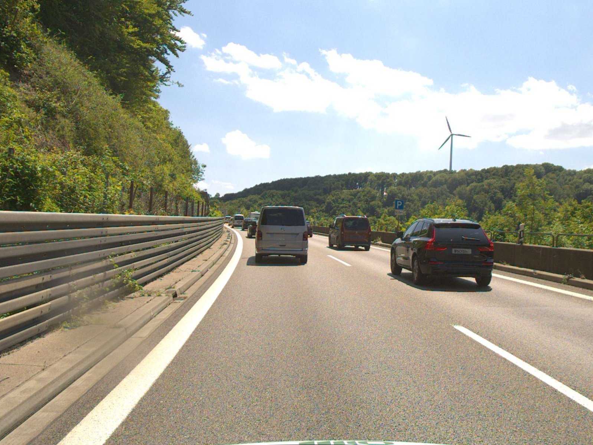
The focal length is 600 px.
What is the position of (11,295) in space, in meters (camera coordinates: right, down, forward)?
(-2.91, 0.71, 6.22)

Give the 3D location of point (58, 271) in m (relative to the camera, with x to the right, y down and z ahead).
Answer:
(-2.86, 0.56, 7.29)

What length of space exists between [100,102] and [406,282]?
14933 millimetres

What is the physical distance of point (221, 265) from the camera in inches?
773

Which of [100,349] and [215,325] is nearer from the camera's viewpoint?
[100,349]

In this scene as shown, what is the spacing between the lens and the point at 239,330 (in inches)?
330

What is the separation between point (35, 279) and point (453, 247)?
9575 mm

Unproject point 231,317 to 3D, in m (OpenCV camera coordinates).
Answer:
(-1.02, 1.42, 9.49)

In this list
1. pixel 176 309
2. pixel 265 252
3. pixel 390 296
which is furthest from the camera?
pixel 265 252

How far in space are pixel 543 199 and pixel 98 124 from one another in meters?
21.6

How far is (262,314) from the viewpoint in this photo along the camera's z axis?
32.0 feet

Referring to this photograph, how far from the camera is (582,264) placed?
16.0 m

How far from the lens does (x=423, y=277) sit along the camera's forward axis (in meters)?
14.3

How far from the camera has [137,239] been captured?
1141 cm

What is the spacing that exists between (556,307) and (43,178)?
936 centimetres

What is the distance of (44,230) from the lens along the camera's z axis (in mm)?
6701

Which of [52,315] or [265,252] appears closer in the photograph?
[52,315]

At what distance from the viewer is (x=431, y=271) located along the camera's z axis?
13.8 m

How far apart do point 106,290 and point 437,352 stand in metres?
5.14

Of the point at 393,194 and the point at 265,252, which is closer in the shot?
the point at 265,252

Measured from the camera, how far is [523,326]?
899 cm

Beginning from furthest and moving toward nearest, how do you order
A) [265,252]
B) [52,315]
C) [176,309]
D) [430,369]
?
[265,252] > [176,309] > [52,315] > [430,369]

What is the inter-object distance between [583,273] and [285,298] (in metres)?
8.89
